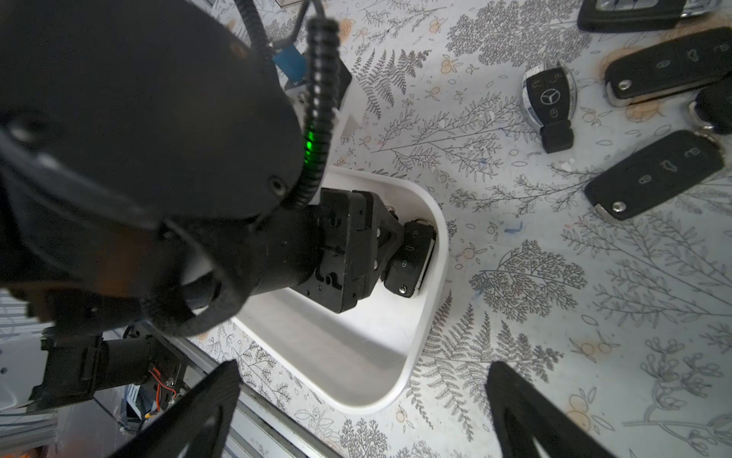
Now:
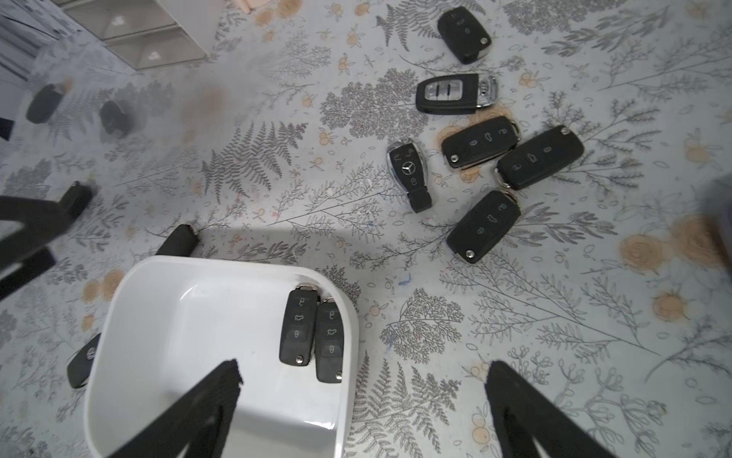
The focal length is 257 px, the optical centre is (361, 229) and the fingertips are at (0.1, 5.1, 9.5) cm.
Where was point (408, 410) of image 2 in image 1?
[486, 363]
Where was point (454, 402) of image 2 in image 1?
[548, 373]
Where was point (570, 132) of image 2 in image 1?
out of view
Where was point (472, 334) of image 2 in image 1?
[595, 306]
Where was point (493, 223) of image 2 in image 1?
[669, 172]
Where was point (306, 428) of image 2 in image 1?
[376, 345]
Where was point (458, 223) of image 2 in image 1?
[606, 171]
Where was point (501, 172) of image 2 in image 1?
[701, 107]
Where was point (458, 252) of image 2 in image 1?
[600, 204]
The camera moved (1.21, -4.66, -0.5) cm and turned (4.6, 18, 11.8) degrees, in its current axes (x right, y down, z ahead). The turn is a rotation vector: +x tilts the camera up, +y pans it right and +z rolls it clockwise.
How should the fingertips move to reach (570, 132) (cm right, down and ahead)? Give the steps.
Match in image 1: out of view, so can't triangulate
Estimated depth ≈ 22.0 cm
Right of the camera ≈ 17.9 cm
Down from the camera ≈ -7.8 cm
From the fingertips = (right, down, depth) - fingertips = (17.9, -7.8, 22.0) - (0.1, 5.1, 9.5) = (17.8, -12.9, 12.5) cm
Between the fingers? no
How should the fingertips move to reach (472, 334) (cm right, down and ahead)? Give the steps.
Match in image 1: (595, 306)
Lens distortion: small
With the camera's turn undone = (595, 306) rotated by (-4.6, -18, -11.8) degrees = (490, 278)
Parallax in y = 278 - 334 = -56 px
Pixels from centre = 278 - 229 = 49 px
Depth = (focal length * move down - pixels from centre * move ahead) / parallax = (257 * (-4.66) - 49 * (-0.5)) / (-56) = (-1197.62 - (-24.5)) / (-56) = -1173.12 / (-56) = 20.9 cm
Right of the camera ≈ 9.0 cm
Down from the camera ≈ 7.9 cm
From the fingertips = (right, down, depth) - fingertips = (9.0, 7.9, 20.9) - (0.1, 5.1, 9.5) = (8.9, 2.8, 11.4) cm
Between the fingers? no
